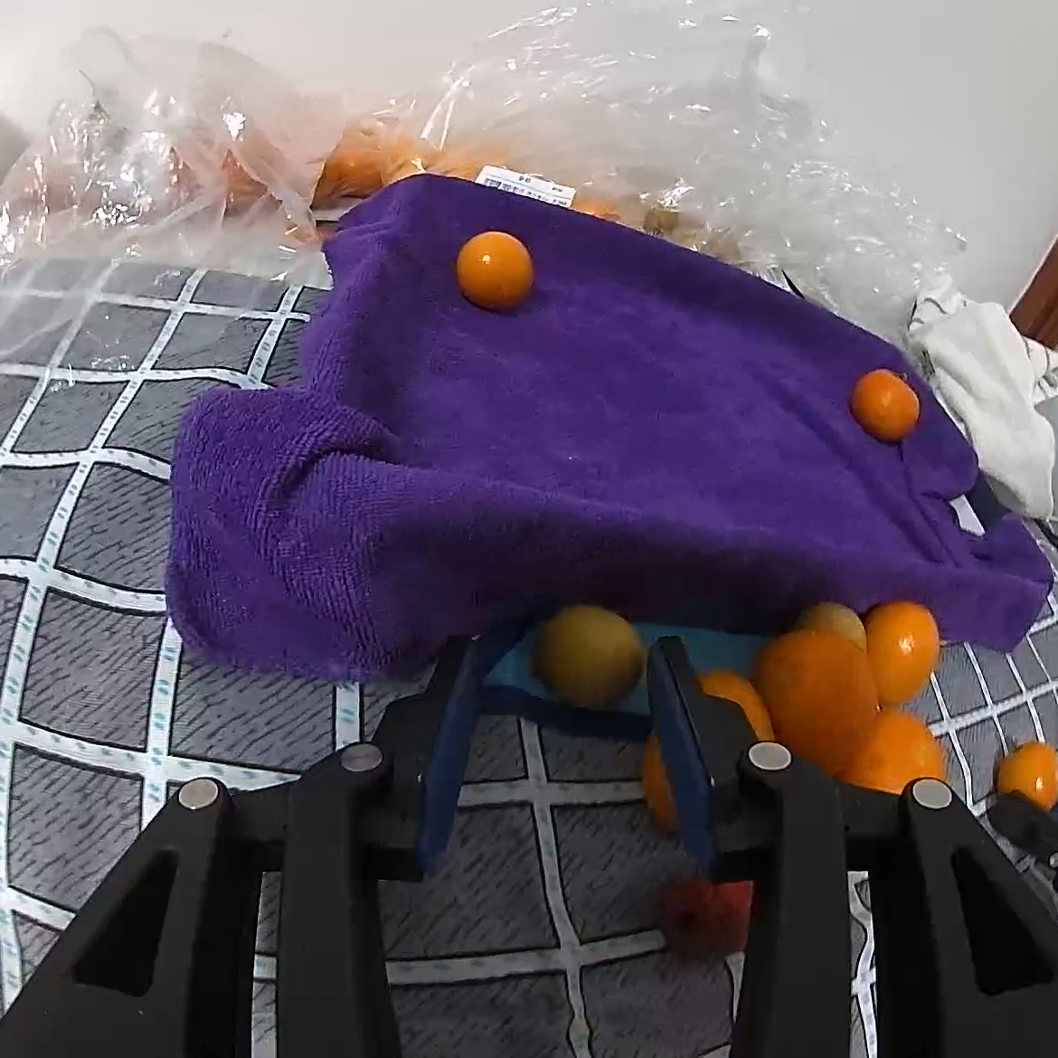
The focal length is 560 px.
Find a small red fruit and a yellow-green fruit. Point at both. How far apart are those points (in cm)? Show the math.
Small red fruit: at (696, 914), depth: about 9.1 cm
Yellow-green fruit: at (588, 656), depth: about 12.2 cm
Gap in the image plane: about 5.6 cm
Depth gap = 12.2 - 9.1 = 3.1 cm
Distance = sqrt(gap in the image plane^2 + depth gap^2) = sqrt(5.6^2 + 3.1^2) = 6.4 cm
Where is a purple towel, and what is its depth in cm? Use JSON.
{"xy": [619, 444], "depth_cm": 19.6}
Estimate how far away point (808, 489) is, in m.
0.22
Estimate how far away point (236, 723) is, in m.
0.10
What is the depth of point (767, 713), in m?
0.12
